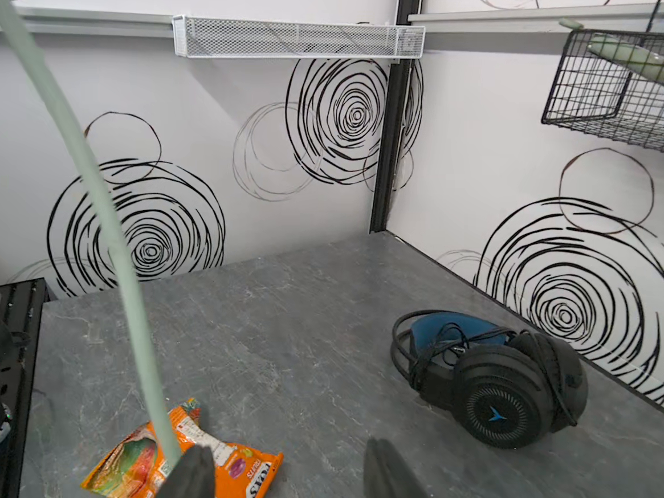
From the camera's angle, does the orange snack packet located at (130, 474) head right if it's pushed at the black headphones?
Yes.
If the black headphones is struck on the side facing away from the orange snack packet located at (130, 474), which way does it get knocked from the camera's view, right or left?
Left.
If y grows downward from the top of the photo, does the orange snack packet located at (130, 474) have a smaller y than the black headphones?
No.
